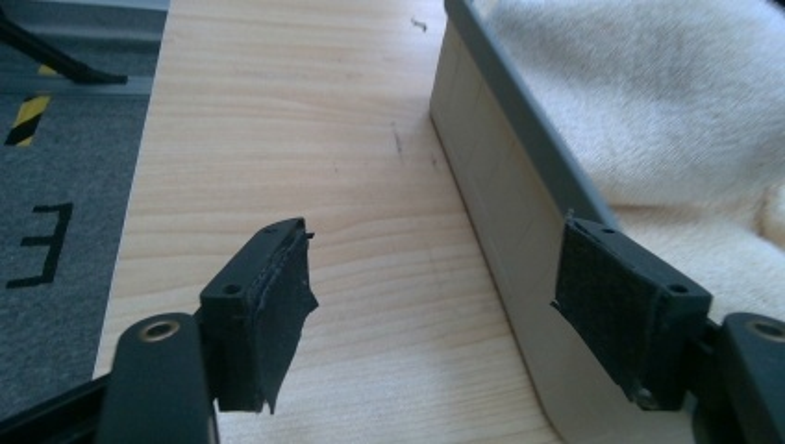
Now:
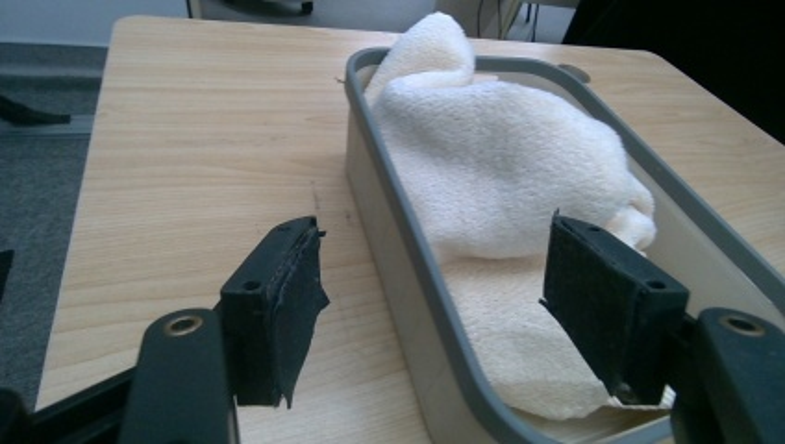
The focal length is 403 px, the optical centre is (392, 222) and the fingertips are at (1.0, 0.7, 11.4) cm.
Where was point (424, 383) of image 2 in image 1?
[535, 354]
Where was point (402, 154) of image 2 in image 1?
[525, 75]
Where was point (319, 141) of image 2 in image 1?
[399, 82]
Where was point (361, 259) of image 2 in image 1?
[452, 209]
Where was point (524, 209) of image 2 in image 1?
[701, 136]
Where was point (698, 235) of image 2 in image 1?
out of view
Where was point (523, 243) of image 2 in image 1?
[688, 183]
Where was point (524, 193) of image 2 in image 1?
[704, 115]
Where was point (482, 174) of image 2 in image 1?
[637, 96]
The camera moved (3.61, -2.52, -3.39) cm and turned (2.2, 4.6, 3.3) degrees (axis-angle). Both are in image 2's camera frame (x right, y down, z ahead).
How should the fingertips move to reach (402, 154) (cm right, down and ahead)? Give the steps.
Match in image 1: (525, 75)
Lens distortion: small
With the camera's turn undone = (525, 75) rotated by (-2.2, -4.6, -3.3) degrees = (481, 89)
Shift in x = 481 - 402 = 79 px
Pixels from centre = 481 - 392 = 89 px
Depth = (focal length * move right - pixels from centre * move ahead) / shift = (403 * 3.61 - 89 * (-3.39)) / 79 = (1454.83 - (-301.71)) / 79 = 1756.54 / 79 = 22.2 cm
Right of the camera = (x - centre x) * depth / focal length = (402 - 392) * 22.2 / 403 = 0.6 cm
Down from the camera = (y - centre y) * depth / focal length = (154 - 222) * 22.2 / 403 = -3.7 cm
Offset = (right, down, depth) - fingertips = (0.6, -3.7, 22.2) - (1.0, 0.7, 11.4) = (-0.4, -4.4, 10.8) cm
Between the fingers? no
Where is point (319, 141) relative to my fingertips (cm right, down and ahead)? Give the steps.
Match in image 1: (399, 82)
Lens distortion: small
With the camera's turn undone = (399, 82) rotated by (-2.2, -4.6, -3.3) degrees = (359, 100)
Shift in y = 100 - 141 = -41 px
Pixels from centre = 100 - 222 = -122 px
Depth = (focal length * move down - pixels from centre * move ahead) / shift = (403 * (-2.52) - (-122) * (-3.39)) / (-41) = (-1015.56 - 413.58) / (-41) = -1429.14 / (-41) = 34.9 cm
Right of the camera = (x - centre x) * depth / focal length = (319 - 392) * 34.9 / 403 = -6.3 cm
Down from the camera = (y - centre y) * depth / focal length = (141 - 222) * 34.9 / 403 = -7.0 cm
Offset = (right, down, depth) - fingertips = (-6.3, -7.0, 34.9) - (1.0, 0.7, 11.4) = (-7.3, -7.7, 23.5) cm
Between the fingers? no
